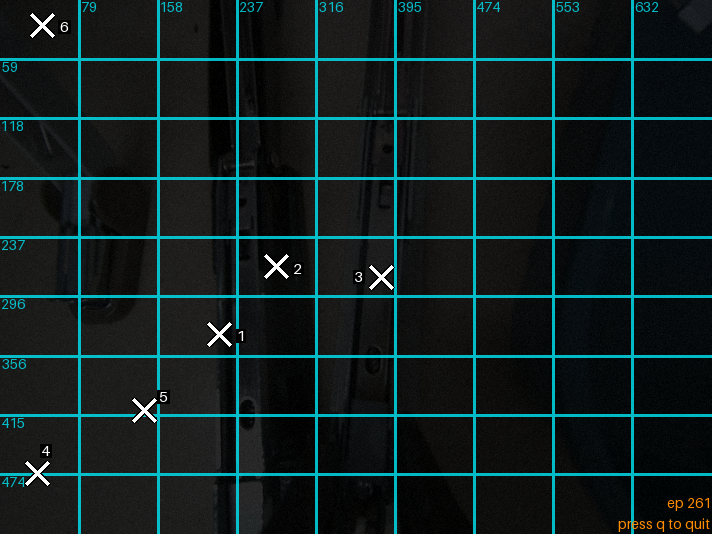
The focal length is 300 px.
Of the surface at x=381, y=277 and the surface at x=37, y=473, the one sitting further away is the surface at x=37, y=473.
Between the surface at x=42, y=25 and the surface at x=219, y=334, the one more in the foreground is the surface at x=219, y=334.
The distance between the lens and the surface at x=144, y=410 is 5.6 in.
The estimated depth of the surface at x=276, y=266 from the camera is 4.6 in.
